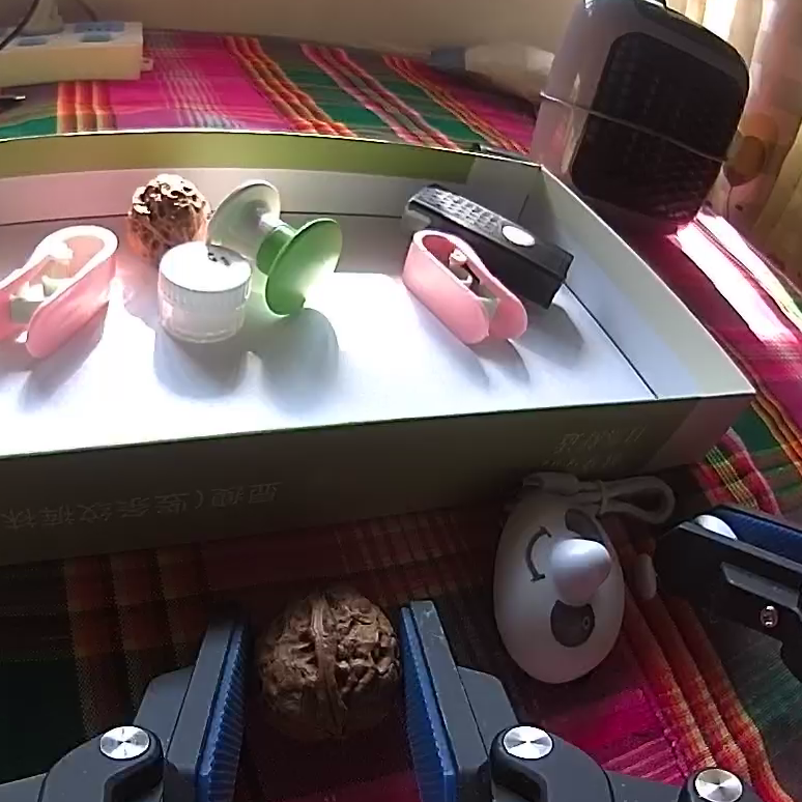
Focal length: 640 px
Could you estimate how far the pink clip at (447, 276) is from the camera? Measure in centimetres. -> 20.4 cm
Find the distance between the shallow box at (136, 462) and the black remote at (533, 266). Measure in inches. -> 6.7 in
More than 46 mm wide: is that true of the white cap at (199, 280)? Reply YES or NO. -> NO
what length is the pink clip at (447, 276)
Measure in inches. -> 1.9 in
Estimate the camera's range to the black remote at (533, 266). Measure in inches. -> 8.6 in
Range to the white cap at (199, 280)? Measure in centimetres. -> 17.2 cm
